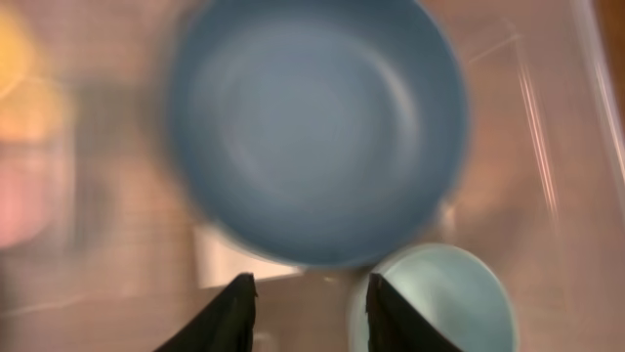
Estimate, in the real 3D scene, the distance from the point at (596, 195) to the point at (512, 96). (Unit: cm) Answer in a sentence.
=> It's about 13.3 cm.
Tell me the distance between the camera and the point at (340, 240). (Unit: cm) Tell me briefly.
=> Close to 21.5 cm.
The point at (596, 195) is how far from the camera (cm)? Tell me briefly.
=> 32.2 cm.
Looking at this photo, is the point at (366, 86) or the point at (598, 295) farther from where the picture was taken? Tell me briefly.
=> Farther: the point at (598, 295)
